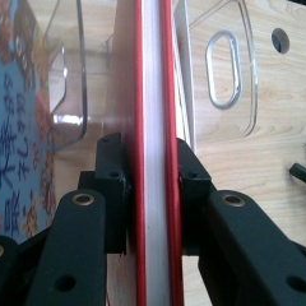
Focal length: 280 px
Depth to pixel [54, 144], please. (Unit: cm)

31.0 centimeters

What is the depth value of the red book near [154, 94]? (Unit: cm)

8.7 centimeters

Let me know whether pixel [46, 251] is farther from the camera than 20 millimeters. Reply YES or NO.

YES

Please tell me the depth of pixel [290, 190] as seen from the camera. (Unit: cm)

52.8 centimeters

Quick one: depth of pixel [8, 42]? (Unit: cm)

16.7 centimeters

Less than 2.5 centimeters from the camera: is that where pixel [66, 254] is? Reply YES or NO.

NO

